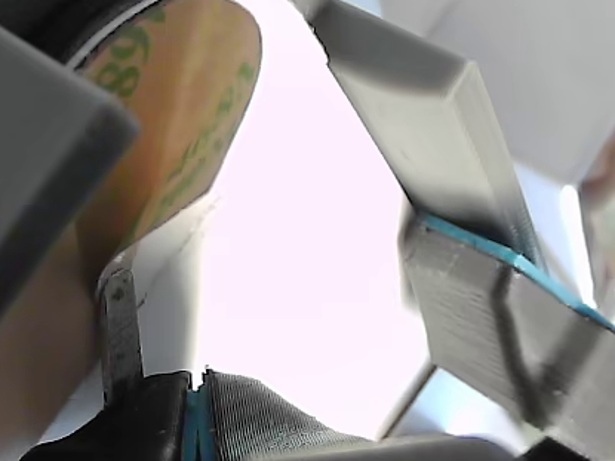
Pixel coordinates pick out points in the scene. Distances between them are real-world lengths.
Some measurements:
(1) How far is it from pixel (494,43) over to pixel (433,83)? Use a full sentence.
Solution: distance from pixel (494,43) to pixel (433,83) is roughly 232 mm
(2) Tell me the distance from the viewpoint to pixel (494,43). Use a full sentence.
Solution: The camera is separated from pixel (494,43) by 342 mm.
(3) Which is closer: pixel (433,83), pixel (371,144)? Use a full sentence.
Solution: For pixel (433,83) versus pixel (371,144), closer to the camera is pixel (433,83).
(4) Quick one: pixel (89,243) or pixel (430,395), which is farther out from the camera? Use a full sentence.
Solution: Seen from the camera, of pixel (430,395) and pixel (89,243) the further one is pixel (430,395).
